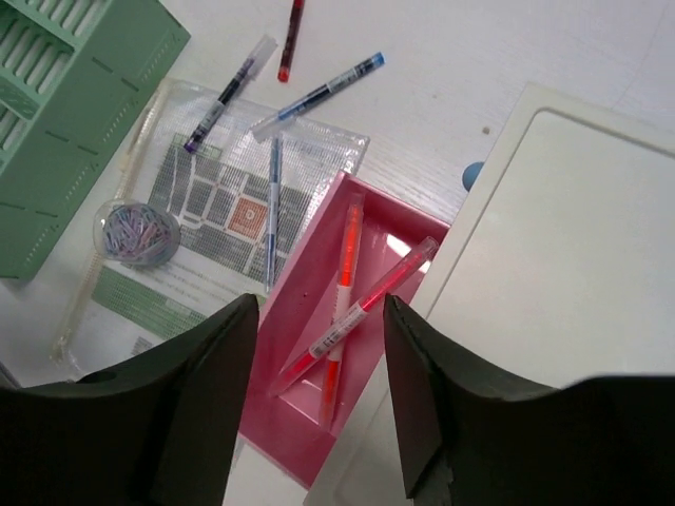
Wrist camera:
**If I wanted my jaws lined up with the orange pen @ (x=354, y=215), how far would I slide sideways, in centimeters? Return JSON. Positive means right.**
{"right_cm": 1.5}

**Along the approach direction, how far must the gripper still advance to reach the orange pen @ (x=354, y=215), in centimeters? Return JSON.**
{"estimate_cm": 8.7}

